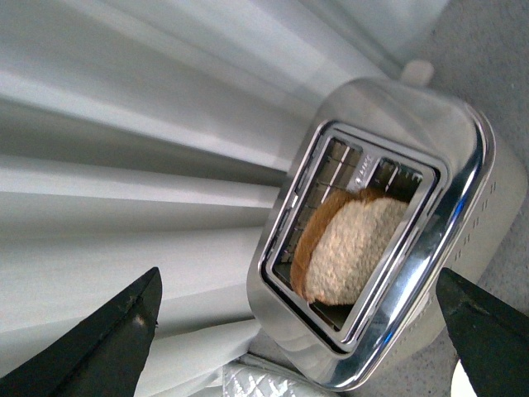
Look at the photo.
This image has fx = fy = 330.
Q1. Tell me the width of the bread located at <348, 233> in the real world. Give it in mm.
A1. 62 mm

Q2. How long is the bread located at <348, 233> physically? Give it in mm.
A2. 99 mm

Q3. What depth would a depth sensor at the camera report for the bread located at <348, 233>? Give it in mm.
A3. 244 mm

